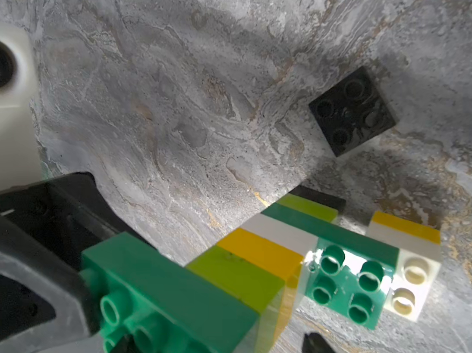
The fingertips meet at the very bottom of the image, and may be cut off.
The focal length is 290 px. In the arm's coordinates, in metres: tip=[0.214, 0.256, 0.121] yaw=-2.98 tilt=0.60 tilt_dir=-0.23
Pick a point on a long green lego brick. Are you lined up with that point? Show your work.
Long green lego brick: at (353, 266)
Spot straight below the gripper: (225, 350)
Offset right in the picture ≈ 0.028 m
Offset up in the picture ≈ 0.009 m
Picture right, in the arm's axes = (cos(yaw), sin(yaw)) = (cos(-2.98), sin(-2.98)) = (-0.987, -0.161)
Picture up, in the arm's axes = (-sin(yaw), cos(yaw)) = (0.161, -0.987)
Move = offset right × picture right + offset up × picture up = 0.028 × (-0.987, -0.161) + 0.009 × (0.161, -0.987) = (-0.026, -0.013) m
New position = tip + move = (0.214, 0.256) + (-0.026, -0.013) = (0.188, 0.243) m
Distance to move = √((-0.026)² + (-0.013)²) = 0.029 m
Lined up (within 0.02 m)? 0.029 ≥ 0.02, so no
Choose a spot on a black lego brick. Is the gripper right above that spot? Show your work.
Black lego brick: at (350, 110)
Spot straight below the gripper: (225, 350)
Offset right in the picture ≈ 0.014 m
Offset up in the picture ≈ 0.072 m
Picture right, in the arm's axes = (cos(yaw), sin(yaw)) = (cos(-2.98), sin(-2.98)) = (-0.987, -0.161)
Picture up, in the arm's axes = (-sin(yaw), cos(yaw)) = (0.161, -0.987)
Move = offset right × picture right + offset up × picture up = 0.014 × (-0.987, -0.161) + 0.072 × (0.161, -0.987) = (-0.002, -0.073) m
New position = tip + move = (0.214, 0.256) + (-0.002, -0.073) = (0.212, 0.183) m
Distance to move = √((-0.002)² + (-0.073)²) = 0.073 m
Lined up (within 0.02 m)? 0.073 ≥ 0.02, so no
